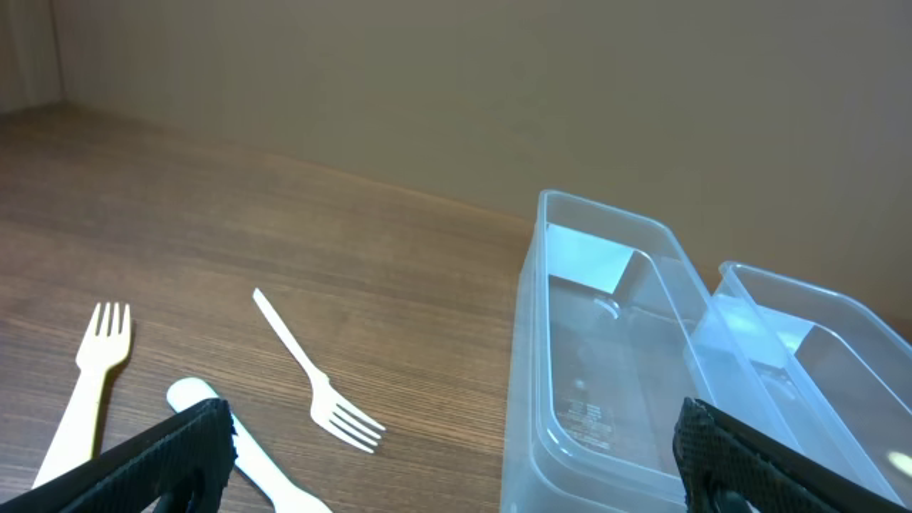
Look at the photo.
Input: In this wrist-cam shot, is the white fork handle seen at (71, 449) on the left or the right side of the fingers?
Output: It's left for the white fork handle seen at (71, 449).
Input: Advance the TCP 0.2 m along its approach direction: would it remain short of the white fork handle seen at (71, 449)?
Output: No
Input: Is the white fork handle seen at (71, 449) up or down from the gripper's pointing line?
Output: For pointing at the white fork handle seen at (71, 449), the required vertical shift in the end effector's frame is down.
